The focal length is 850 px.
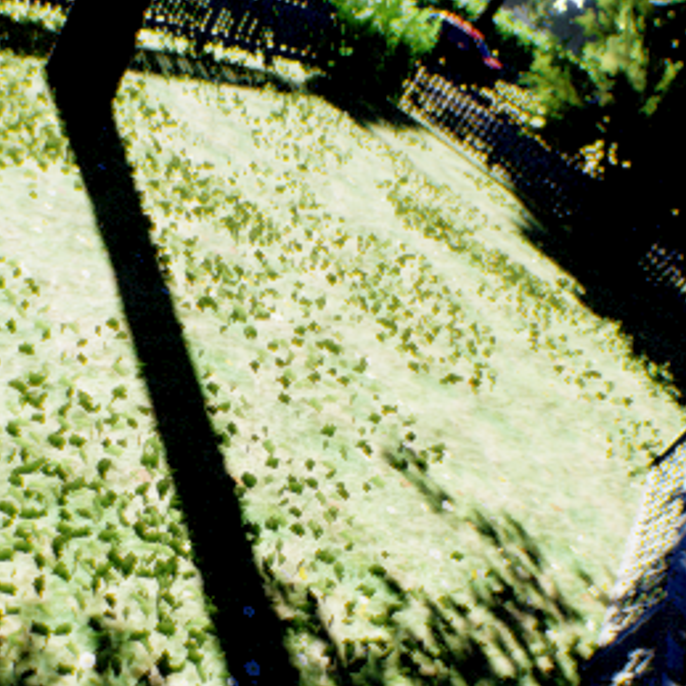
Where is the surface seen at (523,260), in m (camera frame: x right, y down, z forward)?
(3.13, -1.32, 16.18)

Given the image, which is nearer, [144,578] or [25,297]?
[144,578]

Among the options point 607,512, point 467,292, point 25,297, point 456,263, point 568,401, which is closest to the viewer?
point 25,297

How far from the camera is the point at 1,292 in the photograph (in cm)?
583

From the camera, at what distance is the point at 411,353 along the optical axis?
9.34 m

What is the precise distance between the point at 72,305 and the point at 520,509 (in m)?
4.29

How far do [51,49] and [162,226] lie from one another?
3.89 meters

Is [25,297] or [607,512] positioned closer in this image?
[25,297]

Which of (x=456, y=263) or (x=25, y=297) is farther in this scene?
(x=456, y=263)

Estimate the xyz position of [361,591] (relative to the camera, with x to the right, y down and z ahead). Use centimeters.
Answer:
(12, 163, 538)

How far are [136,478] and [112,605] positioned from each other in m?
1.07

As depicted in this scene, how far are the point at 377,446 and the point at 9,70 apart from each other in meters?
5.92

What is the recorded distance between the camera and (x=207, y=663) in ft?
13.5

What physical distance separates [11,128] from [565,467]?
6.49m

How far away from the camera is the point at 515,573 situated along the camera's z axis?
6.74m

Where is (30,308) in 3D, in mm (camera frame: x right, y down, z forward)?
(-2215, -228, 5874)

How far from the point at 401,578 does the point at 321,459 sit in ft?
3.81

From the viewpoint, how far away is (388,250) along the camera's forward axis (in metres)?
12.0

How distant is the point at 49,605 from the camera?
3.84 meters

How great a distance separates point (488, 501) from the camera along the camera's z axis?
751 cm

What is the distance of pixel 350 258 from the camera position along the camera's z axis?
1065 cm

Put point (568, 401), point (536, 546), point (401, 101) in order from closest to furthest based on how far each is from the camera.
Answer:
point (536, 546), point (568, 401), point (401, 101)

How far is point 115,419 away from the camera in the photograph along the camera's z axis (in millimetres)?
5305
